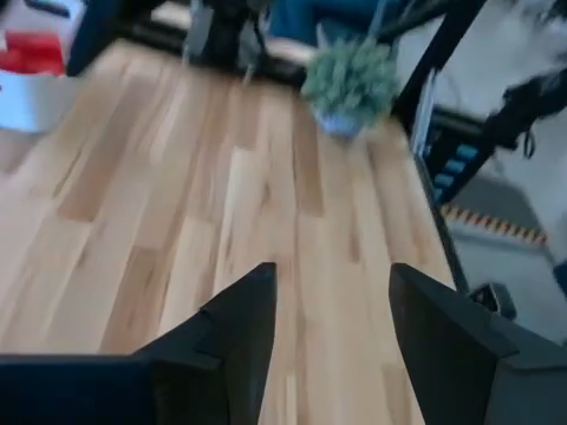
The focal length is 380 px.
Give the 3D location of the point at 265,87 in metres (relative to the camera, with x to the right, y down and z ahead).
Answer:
(-0.032, -0.222, 0.687)

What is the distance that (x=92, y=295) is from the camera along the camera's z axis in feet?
1.195

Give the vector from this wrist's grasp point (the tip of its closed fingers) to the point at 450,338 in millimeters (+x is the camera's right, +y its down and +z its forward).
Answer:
(16, 4, -37)

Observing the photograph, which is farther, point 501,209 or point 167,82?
point 501,209

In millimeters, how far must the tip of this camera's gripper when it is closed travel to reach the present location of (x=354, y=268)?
379

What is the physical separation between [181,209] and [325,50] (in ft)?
1.079

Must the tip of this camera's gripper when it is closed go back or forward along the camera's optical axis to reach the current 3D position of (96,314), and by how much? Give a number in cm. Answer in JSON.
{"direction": "forward", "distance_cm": 24.5}

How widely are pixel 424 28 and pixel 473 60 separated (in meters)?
3.247

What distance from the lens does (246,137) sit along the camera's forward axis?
0.582 metres

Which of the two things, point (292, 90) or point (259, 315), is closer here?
point (259, 315)

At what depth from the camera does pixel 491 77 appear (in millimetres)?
3232

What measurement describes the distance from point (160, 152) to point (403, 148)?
42.7 centimetres

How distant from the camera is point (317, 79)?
581mm

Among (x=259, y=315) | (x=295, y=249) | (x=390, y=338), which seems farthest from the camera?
(x=295, y=249)

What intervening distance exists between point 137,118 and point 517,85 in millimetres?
751

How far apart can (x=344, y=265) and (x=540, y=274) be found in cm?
206.1

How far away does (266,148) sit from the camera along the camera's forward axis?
57.8cm

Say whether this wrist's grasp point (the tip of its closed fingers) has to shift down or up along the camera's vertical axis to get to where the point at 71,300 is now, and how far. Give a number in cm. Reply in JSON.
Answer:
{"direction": "down", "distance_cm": 6.0}

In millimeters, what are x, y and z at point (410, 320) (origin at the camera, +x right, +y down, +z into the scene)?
(30, 26, 90)

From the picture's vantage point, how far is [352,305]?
44.1 cm

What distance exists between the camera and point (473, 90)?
9.762 feet

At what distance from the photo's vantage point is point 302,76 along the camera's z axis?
2.311 ft

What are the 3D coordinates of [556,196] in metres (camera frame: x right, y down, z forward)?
(1.972, -0.116, 2.629)

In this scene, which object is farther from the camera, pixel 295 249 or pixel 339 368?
pixel 295 249

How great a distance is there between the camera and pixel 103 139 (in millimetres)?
494

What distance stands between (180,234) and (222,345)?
388mm

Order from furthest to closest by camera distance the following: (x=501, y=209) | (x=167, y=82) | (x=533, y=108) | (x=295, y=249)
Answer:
1. (x=501, y=209)
2. (x=533, y=108)
3. (x=167, y=82)
4. (x=295, y=249)
